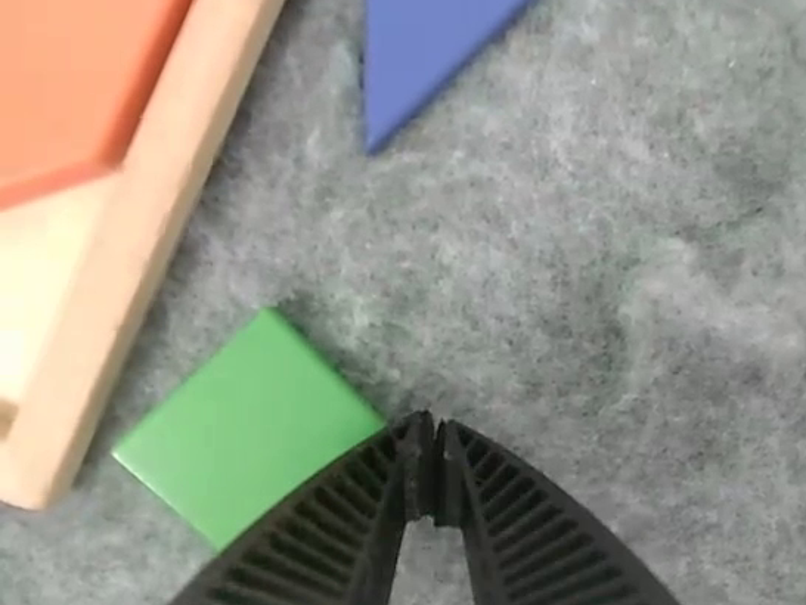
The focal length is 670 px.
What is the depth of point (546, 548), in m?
0.091
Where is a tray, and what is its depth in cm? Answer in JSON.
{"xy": [140, 258], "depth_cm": 11.1}
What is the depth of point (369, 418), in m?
0.113
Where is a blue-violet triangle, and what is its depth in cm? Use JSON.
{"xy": [430, 27], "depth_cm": 11.5}
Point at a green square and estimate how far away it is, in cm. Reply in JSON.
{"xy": [244, 441], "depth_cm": 11.2}
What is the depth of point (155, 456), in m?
0.110
